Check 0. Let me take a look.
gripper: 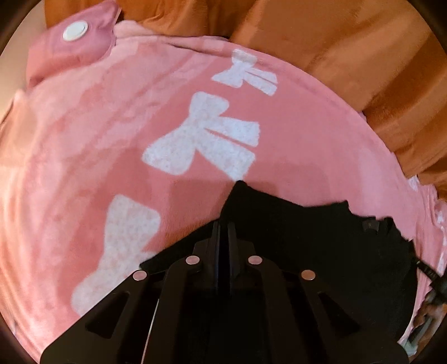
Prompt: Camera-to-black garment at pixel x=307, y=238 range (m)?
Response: 0.138

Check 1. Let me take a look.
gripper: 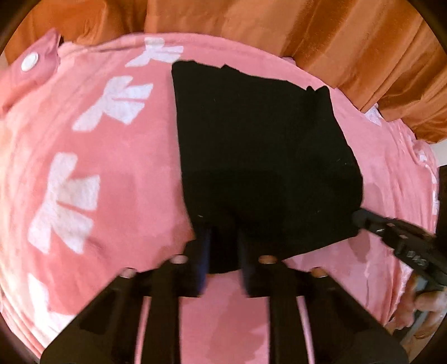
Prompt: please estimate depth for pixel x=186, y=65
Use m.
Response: 0.201

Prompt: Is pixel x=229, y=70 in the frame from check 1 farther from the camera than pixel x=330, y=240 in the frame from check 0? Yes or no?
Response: yes

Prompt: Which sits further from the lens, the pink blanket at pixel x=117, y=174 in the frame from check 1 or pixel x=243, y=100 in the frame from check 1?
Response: pixel x=243, y=100 in the frame from check 1

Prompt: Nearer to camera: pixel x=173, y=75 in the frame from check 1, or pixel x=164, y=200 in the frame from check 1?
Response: pixel x=164, y=200 in the frame from check 1

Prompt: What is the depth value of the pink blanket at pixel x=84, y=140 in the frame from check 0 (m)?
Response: 0.121

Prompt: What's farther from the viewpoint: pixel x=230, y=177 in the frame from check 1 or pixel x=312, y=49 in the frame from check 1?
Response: pixel x=312, y=49 in the frame from check 1

